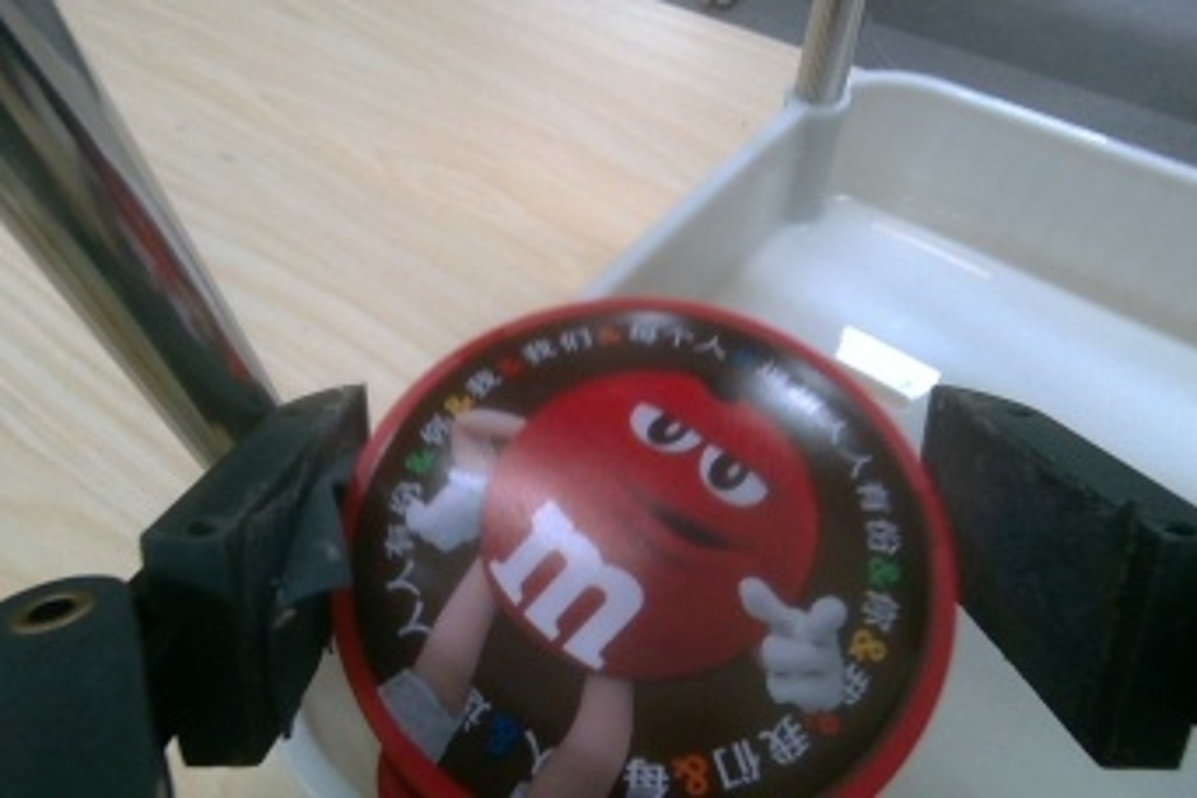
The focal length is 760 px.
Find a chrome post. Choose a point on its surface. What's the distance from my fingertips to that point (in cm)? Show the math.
Where the fingertips would meet: at (632, 421), depth ≈ 11.2 cm
Chrome post: at (57, 187), depth ≈ 5.8 cm
Forward = object depth - fingertip depth = 5.8 - 11.2 = -5.4 cm
Right of the fingertips ≈ -4.8 cm
Down from the fingertips ≈ -2.1 cm
Straight-line distance = √(forward² + right² + down²) = √((-5.4)² + (-4.8)² + (-2.1)²) = 7.5 cm
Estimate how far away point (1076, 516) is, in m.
0.07
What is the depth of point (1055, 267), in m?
0.21
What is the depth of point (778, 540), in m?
0.08
